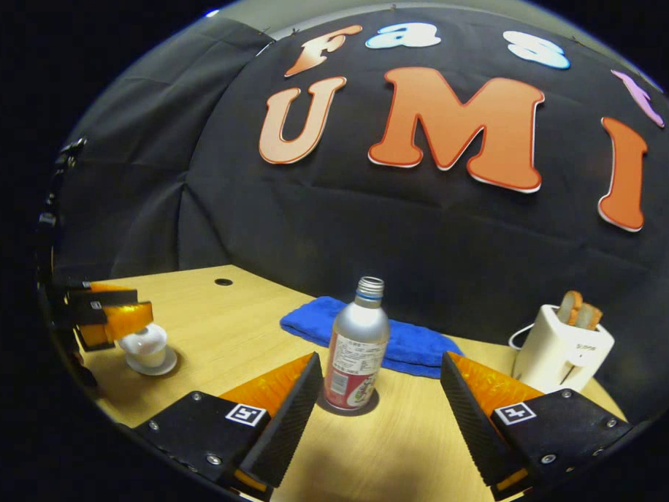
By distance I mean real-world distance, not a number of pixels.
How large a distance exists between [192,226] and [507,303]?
41.19 inches

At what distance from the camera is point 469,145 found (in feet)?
1.166

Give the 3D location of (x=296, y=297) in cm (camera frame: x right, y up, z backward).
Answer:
(-10.1, -13.7, -59.8)

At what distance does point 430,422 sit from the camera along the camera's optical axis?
208 millimetres

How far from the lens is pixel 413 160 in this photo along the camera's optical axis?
1.387 ft

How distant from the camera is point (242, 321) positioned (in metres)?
0.430

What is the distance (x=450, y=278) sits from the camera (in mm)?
435

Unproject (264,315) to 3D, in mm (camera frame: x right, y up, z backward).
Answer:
(-155, -153, -473)

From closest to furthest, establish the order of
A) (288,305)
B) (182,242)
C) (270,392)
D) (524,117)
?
(270,392)
(524,117)
(288,305)
(182,242)

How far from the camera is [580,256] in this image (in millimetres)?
263

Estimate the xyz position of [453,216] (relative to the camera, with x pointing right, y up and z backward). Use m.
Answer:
(0.228, 0.078, -0.405)

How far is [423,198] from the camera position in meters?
0.429

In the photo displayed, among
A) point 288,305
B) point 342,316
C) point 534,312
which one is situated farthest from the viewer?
point 288,305

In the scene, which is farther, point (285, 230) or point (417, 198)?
point (285, 230)

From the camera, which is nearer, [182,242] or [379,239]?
[379,239]

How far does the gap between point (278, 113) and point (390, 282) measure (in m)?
0.641

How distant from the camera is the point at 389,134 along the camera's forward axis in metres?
0.439

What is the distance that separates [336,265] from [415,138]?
375mm

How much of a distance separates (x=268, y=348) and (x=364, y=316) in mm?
238

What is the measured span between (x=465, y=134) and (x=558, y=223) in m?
0.272

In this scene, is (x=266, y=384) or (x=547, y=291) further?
(x=547, y=291)

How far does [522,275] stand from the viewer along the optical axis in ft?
1.140

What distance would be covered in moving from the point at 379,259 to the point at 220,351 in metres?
0.381
